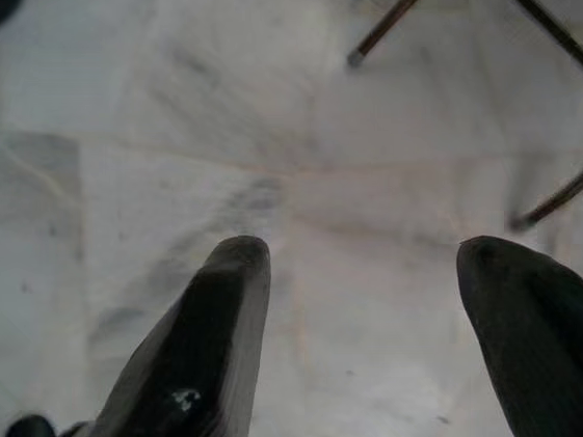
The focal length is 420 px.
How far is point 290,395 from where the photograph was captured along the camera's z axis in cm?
64.6

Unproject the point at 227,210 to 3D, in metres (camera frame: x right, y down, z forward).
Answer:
(-0.102, -0.014, 0.664)

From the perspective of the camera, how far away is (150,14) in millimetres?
736

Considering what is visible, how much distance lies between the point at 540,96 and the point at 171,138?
0.706m

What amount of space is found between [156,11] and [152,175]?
0.303 metres

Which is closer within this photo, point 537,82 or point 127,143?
point 127,143

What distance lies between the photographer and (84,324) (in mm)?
639

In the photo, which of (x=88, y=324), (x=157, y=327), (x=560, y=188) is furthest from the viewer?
(x=560, y=188)

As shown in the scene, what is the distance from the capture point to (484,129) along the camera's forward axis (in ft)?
2.605

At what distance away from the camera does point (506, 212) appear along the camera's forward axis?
2.483 feet

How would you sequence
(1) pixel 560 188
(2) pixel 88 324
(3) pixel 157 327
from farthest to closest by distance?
1. (1) pixel 560 188
2. (2) pixel 88 324
3. (3) pixel 157 327

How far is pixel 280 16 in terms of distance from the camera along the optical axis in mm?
732

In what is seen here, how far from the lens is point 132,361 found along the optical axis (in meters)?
0.062

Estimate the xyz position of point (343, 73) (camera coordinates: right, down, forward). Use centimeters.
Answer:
(9.2, -25.9, 74.0)

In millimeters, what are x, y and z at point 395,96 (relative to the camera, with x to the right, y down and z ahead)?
(192, -228, 768)

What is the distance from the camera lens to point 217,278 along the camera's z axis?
2.73 inches

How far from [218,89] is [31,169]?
320mm

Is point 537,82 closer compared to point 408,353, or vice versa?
point 408,353

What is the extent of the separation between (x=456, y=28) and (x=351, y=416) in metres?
0.736

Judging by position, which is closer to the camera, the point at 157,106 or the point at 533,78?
the point at 157,106

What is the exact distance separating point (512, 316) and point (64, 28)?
0.926 meters

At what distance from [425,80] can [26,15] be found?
0.773m

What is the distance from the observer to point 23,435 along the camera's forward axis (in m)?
0.615
